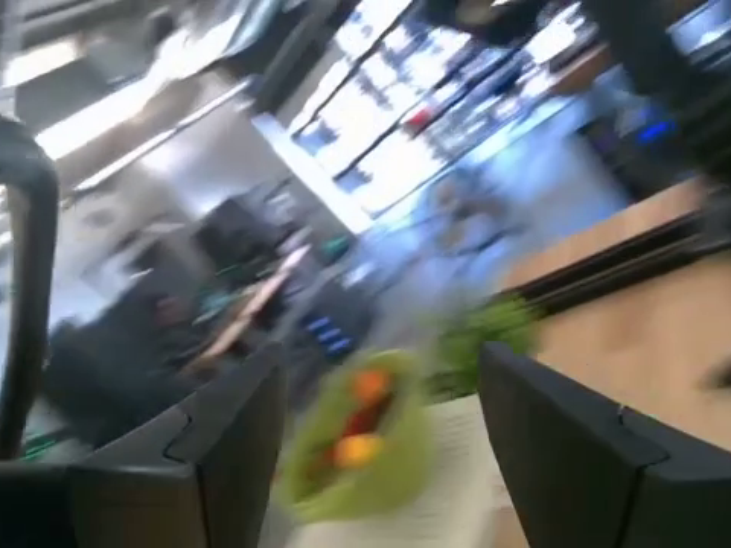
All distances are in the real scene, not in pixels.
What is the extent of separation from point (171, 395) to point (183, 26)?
9.131 ft

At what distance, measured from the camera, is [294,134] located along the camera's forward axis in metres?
5.015

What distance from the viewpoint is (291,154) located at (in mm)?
4760

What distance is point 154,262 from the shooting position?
12.836ft

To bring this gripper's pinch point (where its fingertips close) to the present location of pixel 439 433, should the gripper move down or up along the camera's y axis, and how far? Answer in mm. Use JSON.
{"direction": "down", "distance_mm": 115}

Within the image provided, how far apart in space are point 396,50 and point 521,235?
2440 mm

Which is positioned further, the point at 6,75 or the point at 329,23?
the point at 329,23

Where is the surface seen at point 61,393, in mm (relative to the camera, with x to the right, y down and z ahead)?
(-2143, 844, 3362)

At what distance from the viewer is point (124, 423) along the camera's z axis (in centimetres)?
346.9

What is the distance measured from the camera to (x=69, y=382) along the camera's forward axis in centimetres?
339.8

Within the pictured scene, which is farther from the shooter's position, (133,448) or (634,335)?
(634,335)

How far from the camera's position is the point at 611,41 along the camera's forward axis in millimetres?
477

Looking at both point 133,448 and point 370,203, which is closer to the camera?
point 133,448

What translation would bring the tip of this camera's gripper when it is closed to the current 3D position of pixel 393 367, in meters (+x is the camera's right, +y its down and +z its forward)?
(0.018, 0.060, 0.313)

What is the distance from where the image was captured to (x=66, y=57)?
3258 millimetres

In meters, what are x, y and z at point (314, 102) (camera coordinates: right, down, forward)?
(-0.510, -1.704, 4.900)

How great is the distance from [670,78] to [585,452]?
0.515m

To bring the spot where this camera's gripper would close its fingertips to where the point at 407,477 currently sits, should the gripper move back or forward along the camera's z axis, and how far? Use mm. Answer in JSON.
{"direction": "forward", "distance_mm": 229}

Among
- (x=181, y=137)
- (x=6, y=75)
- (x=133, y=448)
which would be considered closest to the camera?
(x=133, y=448)

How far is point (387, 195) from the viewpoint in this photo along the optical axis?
4.981m

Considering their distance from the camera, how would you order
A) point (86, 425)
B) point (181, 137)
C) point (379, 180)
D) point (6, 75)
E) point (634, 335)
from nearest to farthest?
point (634, 335), point (6, 75), point (86, 425), point (181, 137), point (379, 180)

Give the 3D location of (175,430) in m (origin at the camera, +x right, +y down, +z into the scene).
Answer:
(-0.025, 0.021, 0.064)

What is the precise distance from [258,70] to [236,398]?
5.357 metres

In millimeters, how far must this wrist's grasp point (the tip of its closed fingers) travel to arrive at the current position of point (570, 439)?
44

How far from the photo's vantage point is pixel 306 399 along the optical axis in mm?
3801

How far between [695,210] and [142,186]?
4.197 m

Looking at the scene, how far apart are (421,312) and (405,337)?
8.97 inches
